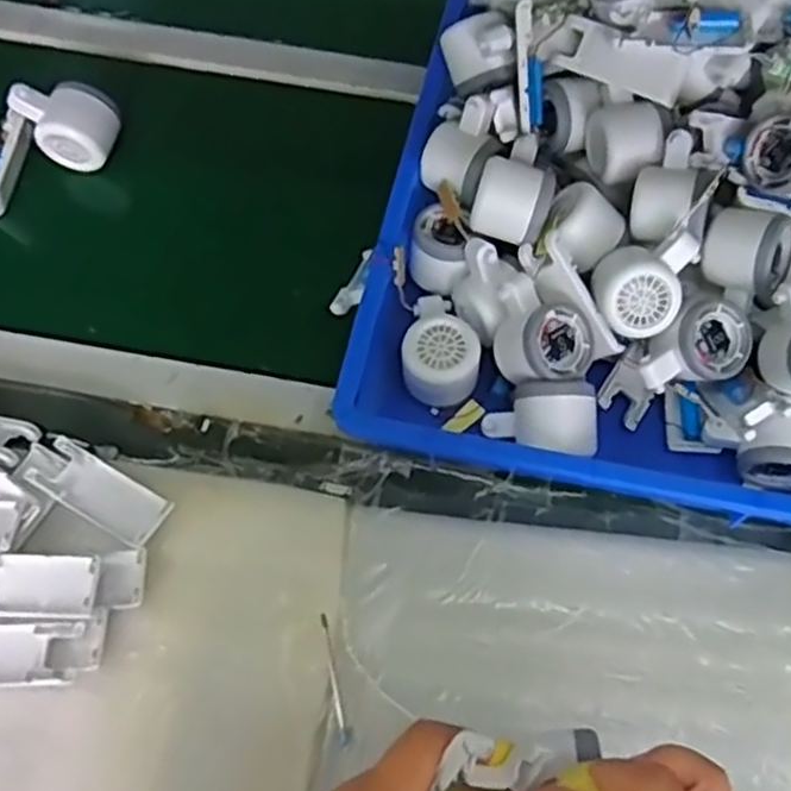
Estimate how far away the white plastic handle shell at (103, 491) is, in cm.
57.0
